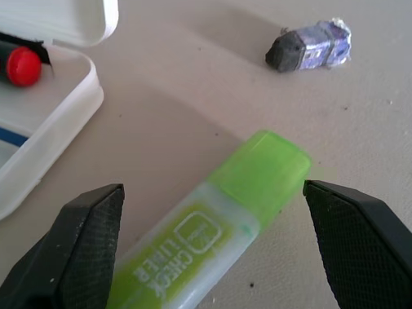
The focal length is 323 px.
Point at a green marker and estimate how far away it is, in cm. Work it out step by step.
Location: (210, 223)
Endpoints: (159, 222), (221, 277)
Apparent size = √((221 - 159)² + (277 - 222)²) = 83 px
True size ≈ 2.6 cm
Distance = focal length × true size / apparent size = 323 × 2.6 / 83 = 10.1 cm
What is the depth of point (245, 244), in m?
0.102
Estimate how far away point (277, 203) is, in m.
0.111
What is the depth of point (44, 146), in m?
0.127
